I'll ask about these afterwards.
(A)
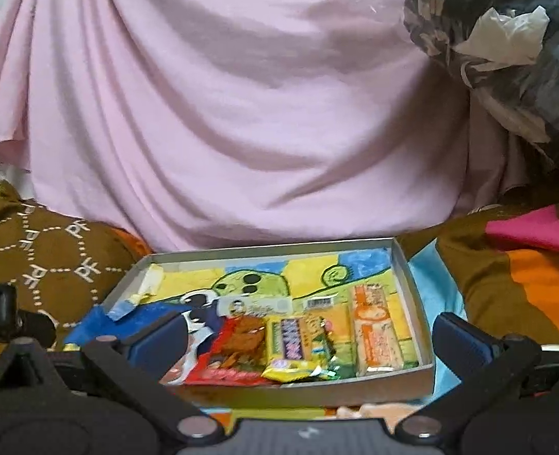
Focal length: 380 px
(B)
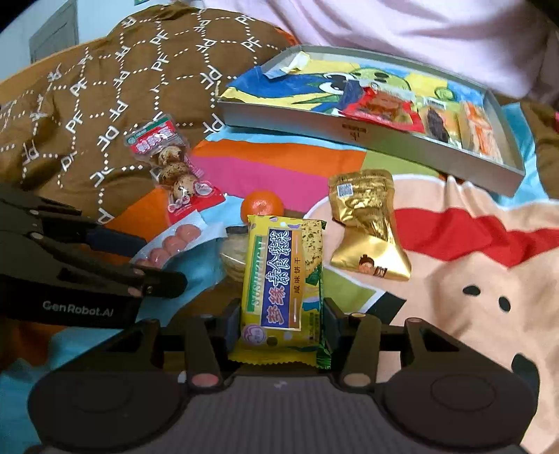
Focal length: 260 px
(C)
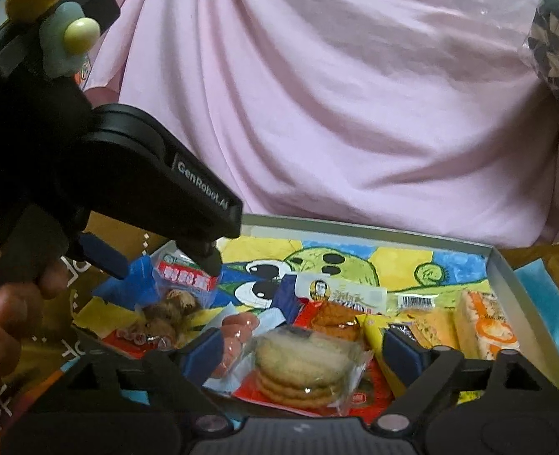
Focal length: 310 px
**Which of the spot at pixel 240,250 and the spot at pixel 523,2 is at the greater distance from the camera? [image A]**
The spot at pixel 240,250.

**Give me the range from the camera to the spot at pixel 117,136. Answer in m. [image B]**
0.252 m.

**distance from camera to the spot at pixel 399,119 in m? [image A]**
0.542 m.

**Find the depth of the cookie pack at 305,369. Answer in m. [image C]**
0.133 m.

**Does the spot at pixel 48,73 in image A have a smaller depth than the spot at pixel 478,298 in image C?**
No.

